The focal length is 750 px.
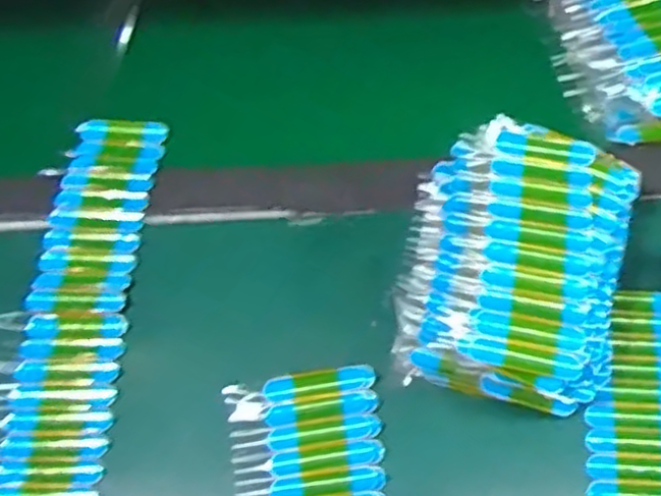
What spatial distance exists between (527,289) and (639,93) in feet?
0.64

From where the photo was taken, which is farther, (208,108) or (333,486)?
(208,108)

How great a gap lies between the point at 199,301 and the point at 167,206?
0.07 meters

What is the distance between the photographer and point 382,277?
50.2 centimetres

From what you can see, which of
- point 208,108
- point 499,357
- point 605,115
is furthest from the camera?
point 208,108

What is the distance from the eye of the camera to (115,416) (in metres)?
0.48

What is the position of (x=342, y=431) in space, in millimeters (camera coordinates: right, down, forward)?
(8, 111, 453)

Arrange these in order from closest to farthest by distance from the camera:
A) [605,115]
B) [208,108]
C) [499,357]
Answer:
1. [499,357]
2. [605,115]
3. [208,108]

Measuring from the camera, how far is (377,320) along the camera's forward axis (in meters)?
0.49

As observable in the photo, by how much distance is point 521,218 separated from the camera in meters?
0.44

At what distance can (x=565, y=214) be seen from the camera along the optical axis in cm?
43.7

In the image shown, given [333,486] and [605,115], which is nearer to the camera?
[333,486]

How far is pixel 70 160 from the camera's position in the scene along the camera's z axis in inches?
22.54

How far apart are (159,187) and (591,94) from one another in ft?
1.05

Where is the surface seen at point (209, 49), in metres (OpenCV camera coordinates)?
(-0.116, -0.195, 0.774)

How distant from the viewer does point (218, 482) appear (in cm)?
45.5

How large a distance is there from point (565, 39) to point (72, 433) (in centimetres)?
44.1

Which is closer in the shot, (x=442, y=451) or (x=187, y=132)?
(x=442, y=451)

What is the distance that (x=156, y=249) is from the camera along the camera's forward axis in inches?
20.99

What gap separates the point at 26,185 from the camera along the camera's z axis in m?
0.56

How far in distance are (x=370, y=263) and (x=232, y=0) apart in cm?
48.9

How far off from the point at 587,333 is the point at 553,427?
0.07m

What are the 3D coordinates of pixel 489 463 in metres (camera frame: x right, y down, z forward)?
(0.096, 0.131, 0.442)
